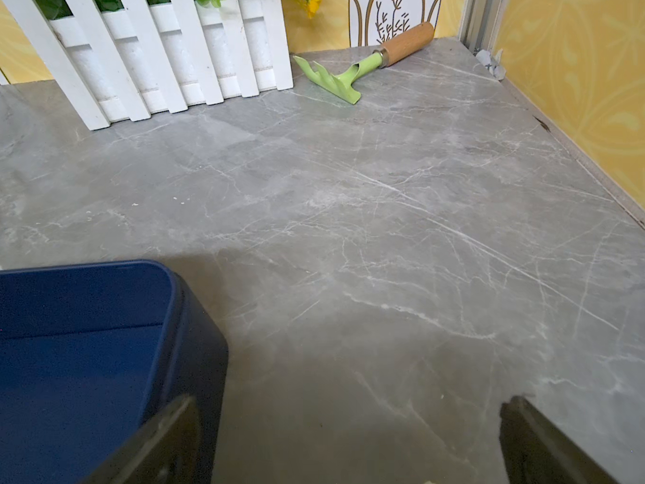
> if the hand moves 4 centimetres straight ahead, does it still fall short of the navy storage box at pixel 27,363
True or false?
true
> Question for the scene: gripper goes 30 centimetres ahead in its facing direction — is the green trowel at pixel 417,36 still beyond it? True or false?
true
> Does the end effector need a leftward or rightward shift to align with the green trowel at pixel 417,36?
right
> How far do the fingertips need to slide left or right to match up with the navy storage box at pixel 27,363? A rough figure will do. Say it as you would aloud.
left sixteen centimetres
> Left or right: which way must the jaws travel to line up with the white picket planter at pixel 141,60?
left
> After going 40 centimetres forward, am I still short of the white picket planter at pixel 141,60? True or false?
false
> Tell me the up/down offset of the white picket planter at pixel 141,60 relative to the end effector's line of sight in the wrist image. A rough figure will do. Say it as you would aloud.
up nine centimetres
